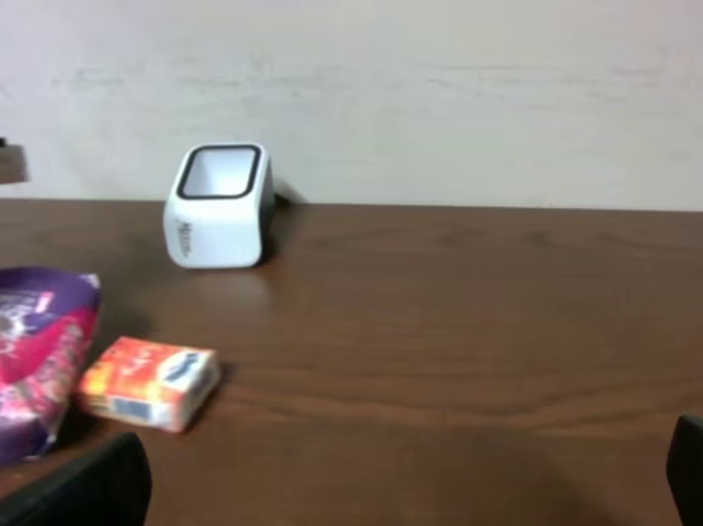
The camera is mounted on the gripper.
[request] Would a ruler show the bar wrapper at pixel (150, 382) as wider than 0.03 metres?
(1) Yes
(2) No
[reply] 1
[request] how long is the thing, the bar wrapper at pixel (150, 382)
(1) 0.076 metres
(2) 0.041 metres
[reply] 1
